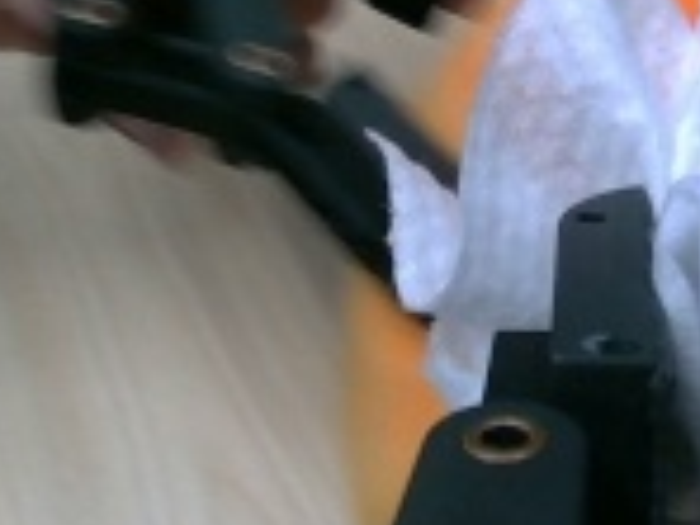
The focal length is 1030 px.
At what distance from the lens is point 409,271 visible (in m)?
0.121

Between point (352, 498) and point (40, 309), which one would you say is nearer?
point (352, 498)

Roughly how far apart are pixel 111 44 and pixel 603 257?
0.281 ft

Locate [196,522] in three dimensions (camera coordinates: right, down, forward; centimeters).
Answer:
(-3.2, 5.8, 24.7)

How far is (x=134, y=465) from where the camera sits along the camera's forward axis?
0.857 feet

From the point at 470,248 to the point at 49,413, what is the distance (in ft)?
0.619

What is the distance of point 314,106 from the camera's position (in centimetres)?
14.6

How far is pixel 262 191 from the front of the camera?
315 mm

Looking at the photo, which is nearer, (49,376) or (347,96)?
(347,96)

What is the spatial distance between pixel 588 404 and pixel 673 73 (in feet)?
0.136

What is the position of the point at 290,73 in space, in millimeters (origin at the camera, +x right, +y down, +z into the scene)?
(-8, -26, 147)

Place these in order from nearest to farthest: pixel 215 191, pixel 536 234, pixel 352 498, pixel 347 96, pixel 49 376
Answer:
pixel 536 234
pixel 347 96
pixel 352 498
pixel 49 376
pixel 215 191

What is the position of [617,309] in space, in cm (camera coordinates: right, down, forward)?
(2.0, 0.4, 7.6)

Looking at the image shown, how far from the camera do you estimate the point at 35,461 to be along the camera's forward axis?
0.269 m

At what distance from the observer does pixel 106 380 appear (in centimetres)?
28.1

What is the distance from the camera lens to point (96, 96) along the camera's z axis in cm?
14.9

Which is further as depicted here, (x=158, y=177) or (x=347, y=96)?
(x=158, y=177)

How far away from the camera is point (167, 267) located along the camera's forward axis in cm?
30.3

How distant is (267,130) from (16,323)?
0.171 m

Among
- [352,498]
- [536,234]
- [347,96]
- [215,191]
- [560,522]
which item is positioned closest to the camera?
[560,522]

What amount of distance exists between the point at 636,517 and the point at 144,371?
0.218 m

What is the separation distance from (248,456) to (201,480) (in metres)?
0.011

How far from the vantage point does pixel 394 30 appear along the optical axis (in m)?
0.355
